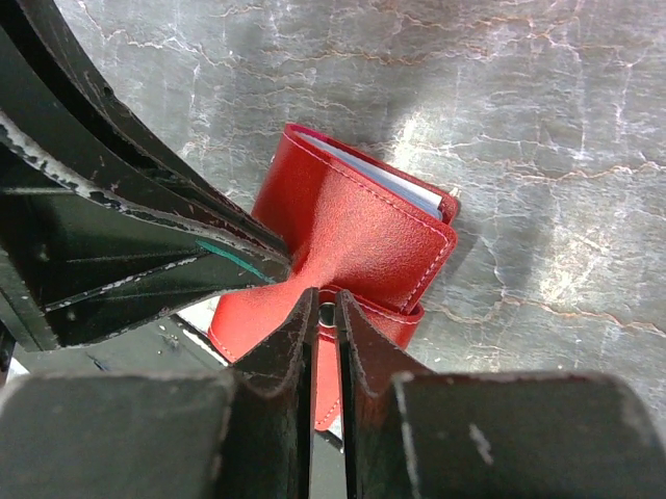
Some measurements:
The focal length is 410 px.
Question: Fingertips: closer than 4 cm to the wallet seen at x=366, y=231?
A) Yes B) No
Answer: A) Yes

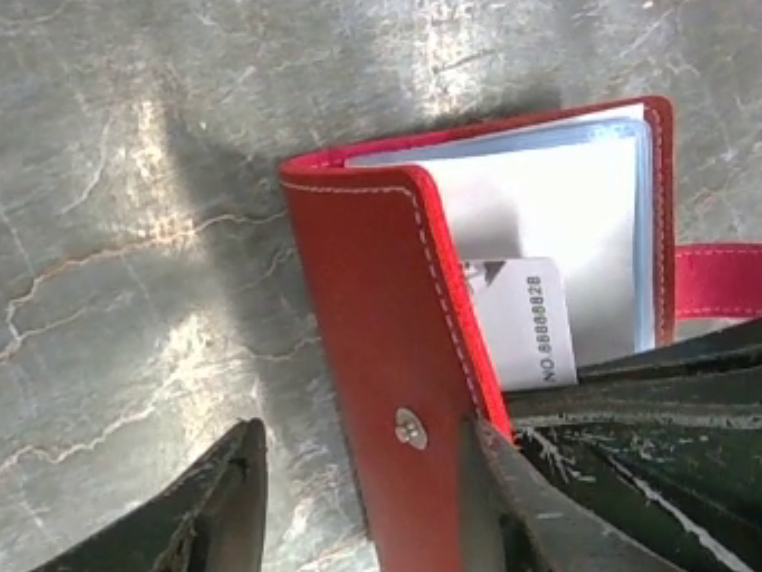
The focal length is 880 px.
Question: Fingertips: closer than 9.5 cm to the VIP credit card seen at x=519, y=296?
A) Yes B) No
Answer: A) Yes

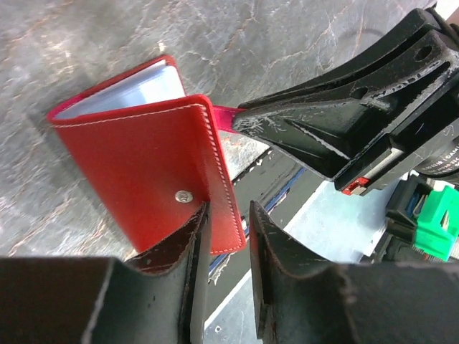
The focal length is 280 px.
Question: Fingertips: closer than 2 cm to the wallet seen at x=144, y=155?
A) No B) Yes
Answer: A) No

